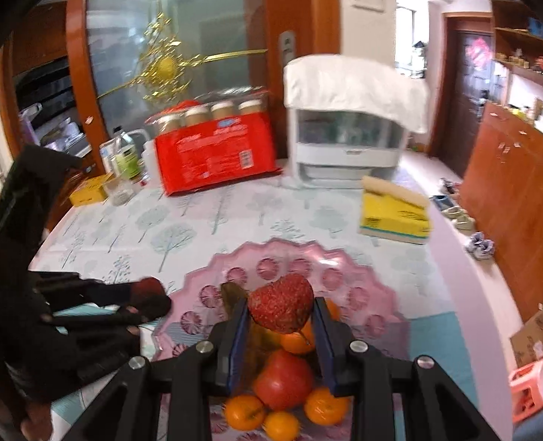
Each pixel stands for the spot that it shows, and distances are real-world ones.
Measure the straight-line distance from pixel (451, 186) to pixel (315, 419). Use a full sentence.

A straight line from pixel (451, 186) to pixel (315, 419) would be 93.9 inches long.

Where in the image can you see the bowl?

(358, 297)

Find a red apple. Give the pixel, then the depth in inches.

(284, 379), 6.6 inches

